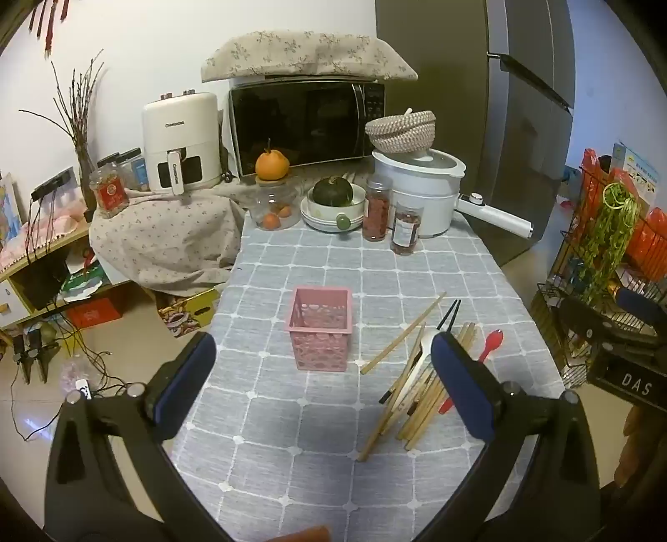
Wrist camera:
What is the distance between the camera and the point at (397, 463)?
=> ~22.1 centimetres
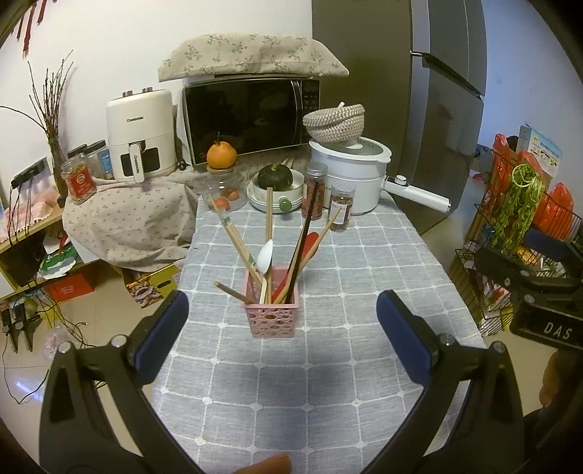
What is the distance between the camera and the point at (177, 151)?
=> ~67.1 centimetres
